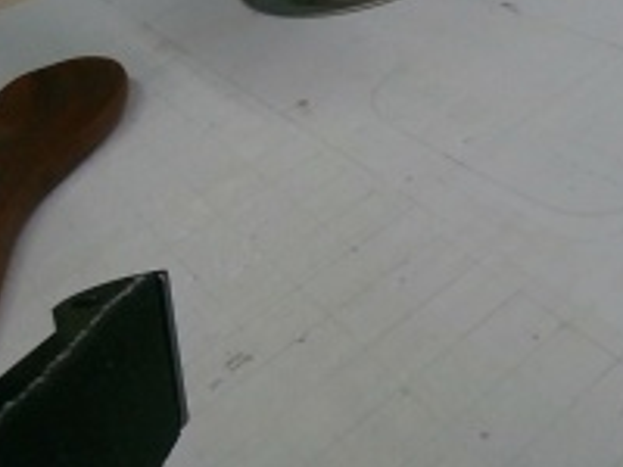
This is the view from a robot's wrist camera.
Distance of the dark spoon seen at (26, 141) from camera < 0.2 metres?
1: Yes
2: No
2
Distance of the spot at pixel (135, 238) from camera < 0.2 metres?
1: No
2: Yes
1
Distance of the spot at pixel (506, 452) from camera < 0.3 metres?
1: No
2: Yes
2
Distance of the spot at pixel (440, 129) from camera < 0.15 metres?
1: No
2: Yes
1
Distance of the spot at pixel (204, 431) from camera < 0.1 metres?
1: Yes
2: No
2
